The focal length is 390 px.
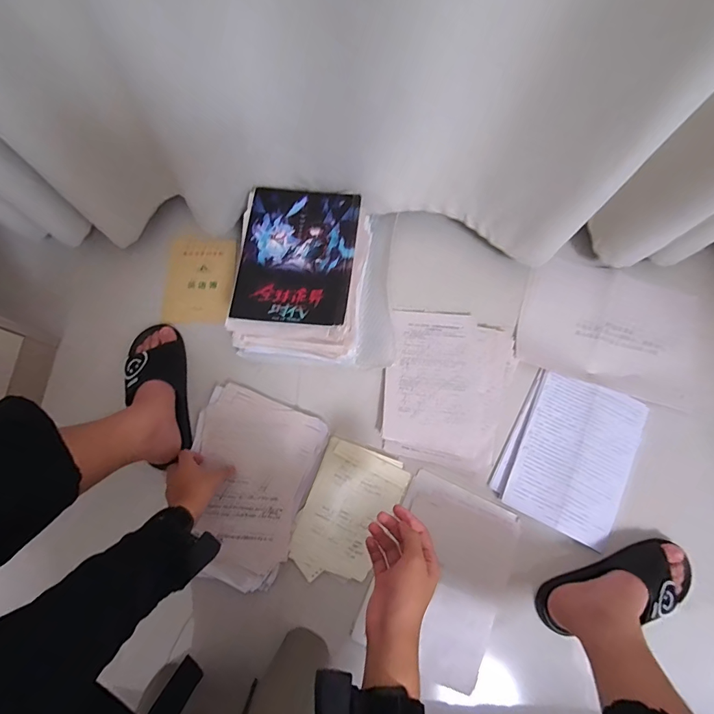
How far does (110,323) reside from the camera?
2.412ft

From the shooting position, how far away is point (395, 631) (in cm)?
38.5

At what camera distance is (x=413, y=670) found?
14.57 inches

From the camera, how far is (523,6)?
1.685ft

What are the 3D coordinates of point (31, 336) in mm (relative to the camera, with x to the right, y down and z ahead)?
(-585, -37, 693)

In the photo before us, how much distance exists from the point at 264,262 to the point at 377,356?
10.56 inches

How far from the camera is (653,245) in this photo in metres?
0.692

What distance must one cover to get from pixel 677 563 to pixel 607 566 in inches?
4.69

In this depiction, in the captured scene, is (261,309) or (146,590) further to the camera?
(261,309)

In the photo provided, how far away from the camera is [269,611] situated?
0.643 metres

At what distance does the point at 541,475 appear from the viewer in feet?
2.279

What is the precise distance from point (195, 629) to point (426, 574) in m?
0.412

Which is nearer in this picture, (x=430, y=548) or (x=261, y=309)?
(x=430, y=548)

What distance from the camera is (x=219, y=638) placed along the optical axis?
2.014 feet

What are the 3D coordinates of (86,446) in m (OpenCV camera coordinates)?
(-0.366, 0.122, 0.522)

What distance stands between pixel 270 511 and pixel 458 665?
1.349 ft

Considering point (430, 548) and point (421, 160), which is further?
point (421, 160)

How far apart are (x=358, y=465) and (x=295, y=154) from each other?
57.8 cm

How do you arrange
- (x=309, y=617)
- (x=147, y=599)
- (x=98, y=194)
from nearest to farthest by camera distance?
(x=147, y=599) < (x=309, y=617) < (x=98, y=194)

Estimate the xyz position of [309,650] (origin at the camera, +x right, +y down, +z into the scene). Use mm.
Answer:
(-75, 469, 618)

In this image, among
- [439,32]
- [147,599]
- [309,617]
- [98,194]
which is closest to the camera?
[147,599]

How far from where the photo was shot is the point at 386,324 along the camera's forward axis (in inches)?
29.50

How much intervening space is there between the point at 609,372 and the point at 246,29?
2.784ft
